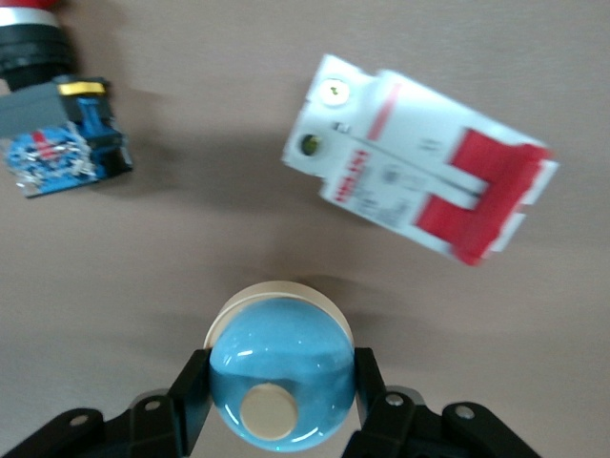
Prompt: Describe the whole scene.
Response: A black gripper reaches in from the bottom with its two fingers on either side of a glossy blue dome that has a cream base and a cream knob. At the upper right is a white device with red parts, and at the upper left is a partly visible device with a red top, a black body and a blue section. Everything is on a plain greyish-beige surface.

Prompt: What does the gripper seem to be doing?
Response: Grasping or picking up the blue domed object

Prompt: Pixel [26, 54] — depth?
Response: 0.133 m

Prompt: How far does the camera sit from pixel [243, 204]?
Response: 0.168 m

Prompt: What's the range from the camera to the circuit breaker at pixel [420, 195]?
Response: 0.094 m

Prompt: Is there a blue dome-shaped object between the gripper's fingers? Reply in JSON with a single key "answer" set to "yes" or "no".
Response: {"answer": "yes"}

